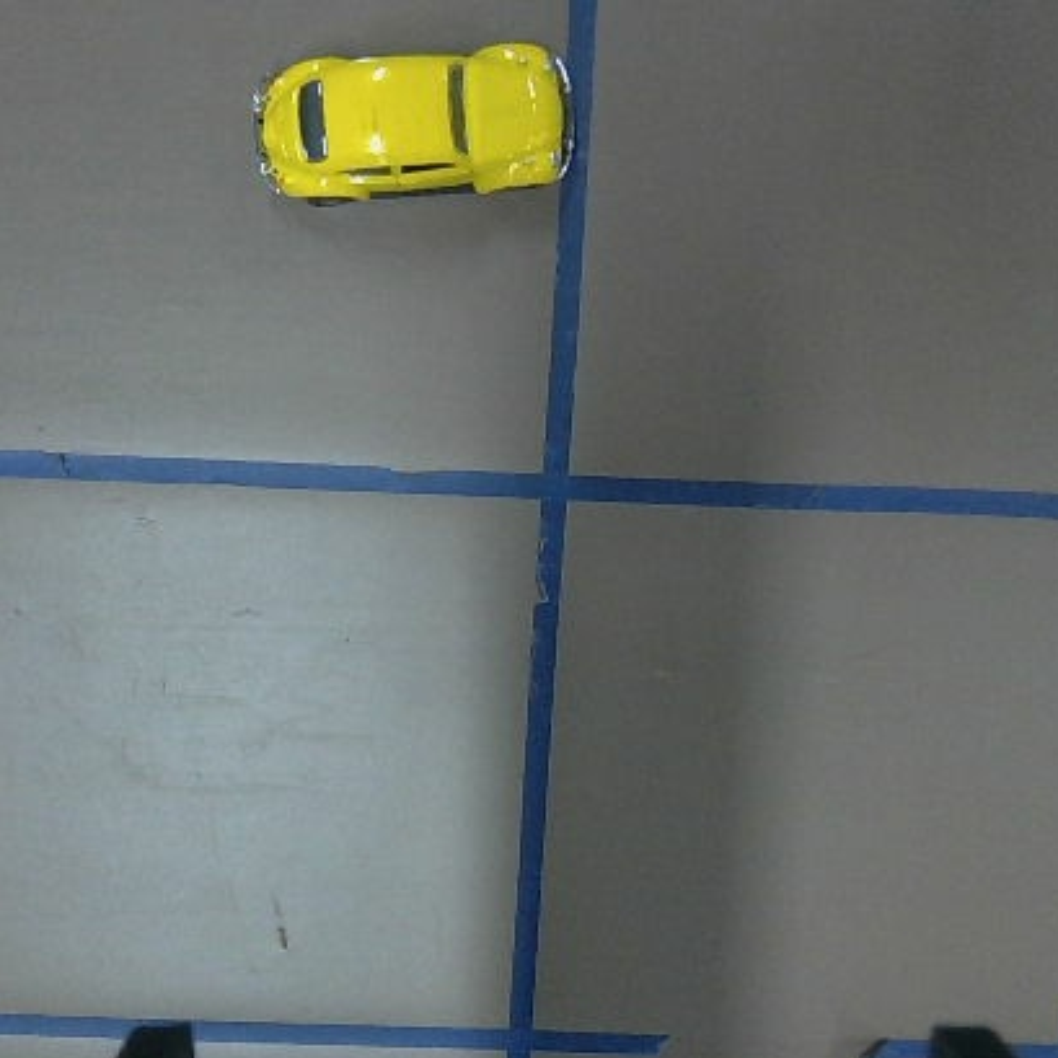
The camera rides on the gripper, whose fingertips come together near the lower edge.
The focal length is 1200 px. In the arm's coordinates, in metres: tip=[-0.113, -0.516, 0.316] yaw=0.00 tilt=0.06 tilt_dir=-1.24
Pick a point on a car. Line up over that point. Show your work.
Car: pixel (376, 128)
Going straight down, the gripper lands at: (480, 632)
Offset right in the image ~ -0.033 m
Offset up in the image ~ 0.183 m
Image right, in the arm's axes = (cos(yaw), sin(yaw)) = (cos(0.00), sin(0.00)) = (1.000, 0.000)
Image up, in the arm's axes = (-sin(yaw), cos(yaw)) = (0.000, 1.000)
Move = offset right * image right + offset up * image up = -0.033 * (1.000, 0.000) + 0.183 * (0.000, 1.000) = (-0.033, 0.183) m
Goal = tip + move = (-0.113, -0.516) + (-0.033, 0.183) = (-0.146, -0.333) m
Length of the move = sqrt((-0.033)**2 + 0.183**2) = 0.186 m
Lined up to begin with (within 0.02 m)? 0.186 >= 0.02, so no
